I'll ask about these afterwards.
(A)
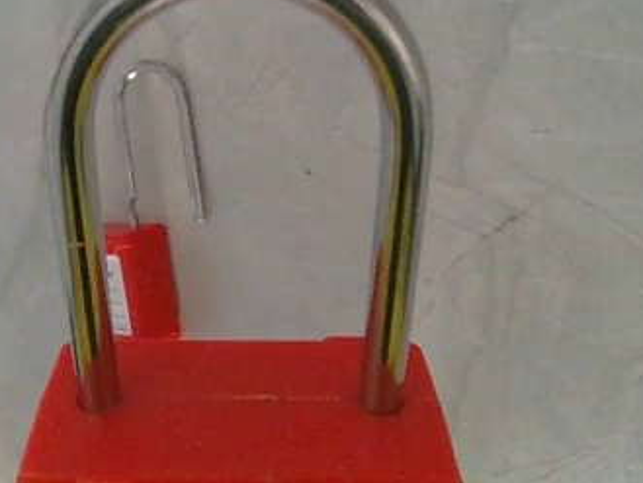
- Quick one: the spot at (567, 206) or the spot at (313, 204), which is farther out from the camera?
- the spot at (313, 204)
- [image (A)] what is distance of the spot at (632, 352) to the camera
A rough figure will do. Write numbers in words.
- one hundred ninety-six millimetres
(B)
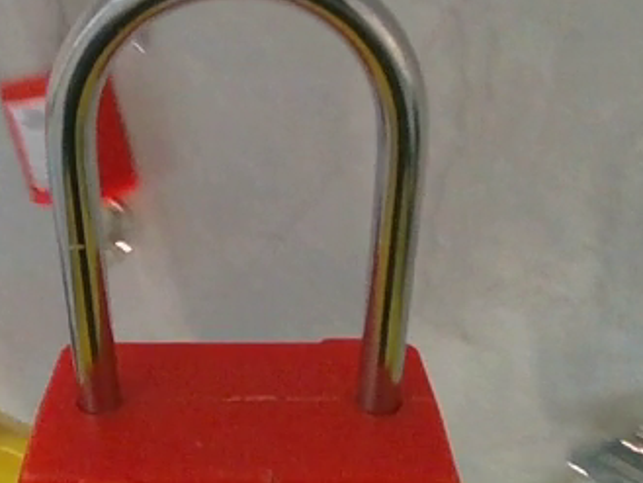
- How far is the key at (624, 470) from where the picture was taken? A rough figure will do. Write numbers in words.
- one hundred ninety-four millimetres
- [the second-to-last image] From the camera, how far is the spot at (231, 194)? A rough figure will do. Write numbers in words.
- two hundred fifty-eight millimetres
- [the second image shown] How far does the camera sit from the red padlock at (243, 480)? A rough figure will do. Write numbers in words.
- sixty-five millimetres
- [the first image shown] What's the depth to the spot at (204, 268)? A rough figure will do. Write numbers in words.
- two hundred seventy-four millimetres
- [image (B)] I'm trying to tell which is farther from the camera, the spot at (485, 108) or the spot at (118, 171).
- the spot at (118, 171)
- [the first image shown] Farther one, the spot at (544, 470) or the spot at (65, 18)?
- the spot at (65, 18)
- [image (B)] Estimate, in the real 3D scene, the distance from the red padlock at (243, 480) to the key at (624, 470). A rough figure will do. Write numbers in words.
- one hundred fifty-five millimetres
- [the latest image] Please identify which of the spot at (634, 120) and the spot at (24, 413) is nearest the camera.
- the spot at (634, 120)
